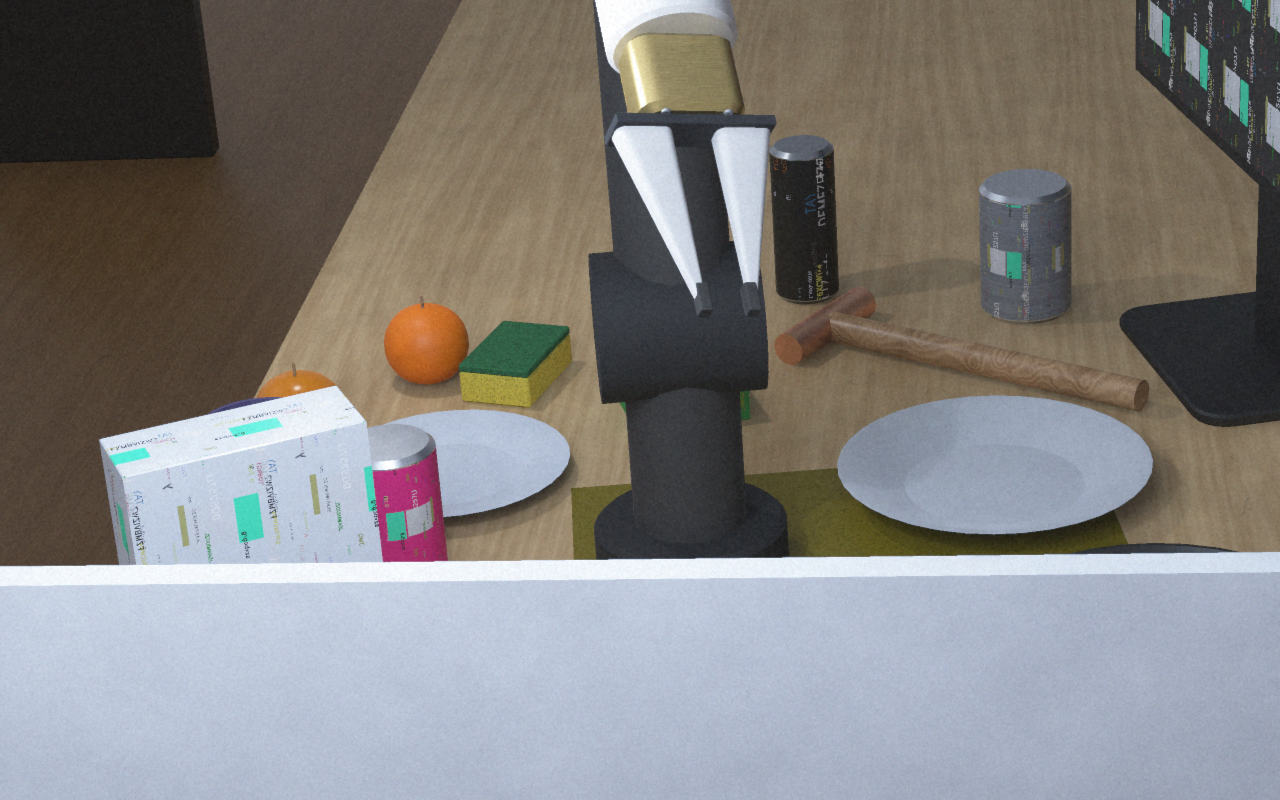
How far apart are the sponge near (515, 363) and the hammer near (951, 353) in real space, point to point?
1.1 feet.

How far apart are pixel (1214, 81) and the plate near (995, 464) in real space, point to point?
1.3 feet.

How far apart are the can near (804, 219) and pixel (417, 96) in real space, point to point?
2.4 feet.

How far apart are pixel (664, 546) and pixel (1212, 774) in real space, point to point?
2.0 feet.

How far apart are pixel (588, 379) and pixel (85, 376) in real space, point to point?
7.0 feet.

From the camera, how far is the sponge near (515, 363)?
7.3 feet.

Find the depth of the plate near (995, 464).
6.8 feet.

